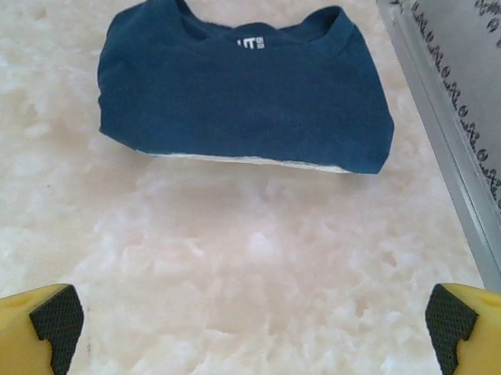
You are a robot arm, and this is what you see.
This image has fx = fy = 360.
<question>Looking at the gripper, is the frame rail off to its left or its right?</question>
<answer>right</answer>
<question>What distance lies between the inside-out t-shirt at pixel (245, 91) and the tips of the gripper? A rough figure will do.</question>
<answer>21cm</answer>
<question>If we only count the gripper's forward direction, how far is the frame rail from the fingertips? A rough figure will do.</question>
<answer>29cm</answer>
